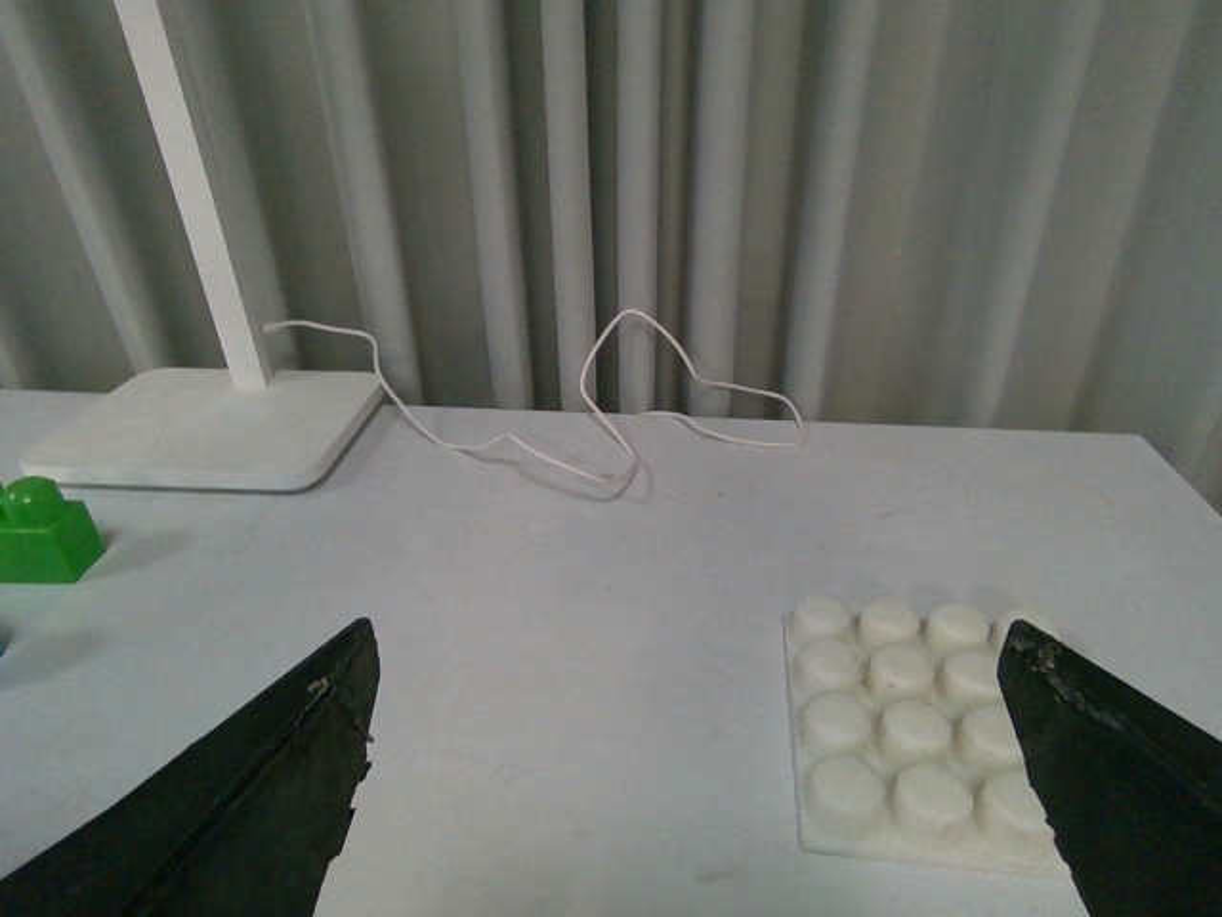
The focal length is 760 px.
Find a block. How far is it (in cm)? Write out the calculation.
Location: (48, 533)
Edges: (52, 482), (52, 581)
Size in the image = 581 − 482 = 99 px
True size ≈ 5.5 cm
Distance = focal length × true size / size in the image = 760 × 5.5 / 99 = 42.2 cm
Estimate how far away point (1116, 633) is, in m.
0.38
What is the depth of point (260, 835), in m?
0.07
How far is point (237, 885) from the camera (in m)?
0.07
